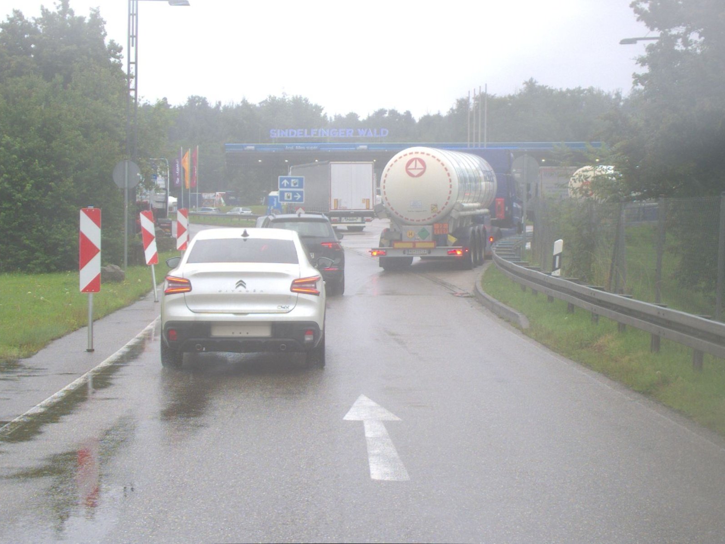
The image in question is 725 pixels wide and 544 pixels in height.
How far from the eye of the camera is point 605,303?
76.1 feet

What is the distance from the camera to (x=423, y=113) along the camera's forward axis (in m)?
40.6

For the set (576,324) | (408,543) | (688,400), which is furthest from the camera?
(576,324)

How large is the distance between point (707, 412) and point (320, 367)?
4.06 metres

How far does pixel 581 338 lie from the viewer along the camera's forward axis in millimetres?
20536

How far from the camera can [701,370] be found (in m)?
15.9

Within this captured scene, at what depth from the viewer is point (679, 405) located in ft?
46.1

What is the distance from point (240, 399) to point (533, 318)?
9.21 meters

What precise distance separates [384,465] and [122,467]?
29.3ft

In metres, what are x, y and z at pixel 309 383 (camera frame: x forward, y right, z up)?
(15.57, -0.53, -1.11)

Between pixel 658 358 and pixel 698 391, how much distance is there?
2.78m

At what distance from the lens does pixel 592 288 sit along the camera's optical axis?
23.4m

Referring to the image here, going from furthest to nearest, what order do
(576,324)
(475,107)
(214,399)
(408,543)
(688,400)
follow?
(475,107) > (576,324) > (214,399) > (688,400) > (408,543)

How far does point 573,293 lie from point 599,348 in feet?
13.6

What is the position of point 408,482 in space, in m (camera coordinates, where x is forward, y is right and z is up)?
(9.65, 0.28, -1.29)

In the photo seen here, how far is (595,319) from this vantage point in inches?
906

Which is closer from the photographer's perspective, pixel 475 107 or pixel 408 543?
pixel 408 543

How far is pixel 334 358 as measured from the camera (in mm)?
15637

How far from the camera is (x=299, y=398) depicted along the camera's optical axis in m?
15.5

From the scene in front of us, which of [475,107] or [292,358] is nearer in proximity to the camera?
[292,358]

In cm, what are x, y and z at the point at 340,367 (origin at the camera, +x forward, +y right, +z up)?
(1586, -22, -97)

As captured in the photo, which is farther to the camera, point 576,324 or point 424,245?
point 424,245

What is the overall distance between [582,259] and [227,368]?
418 inches
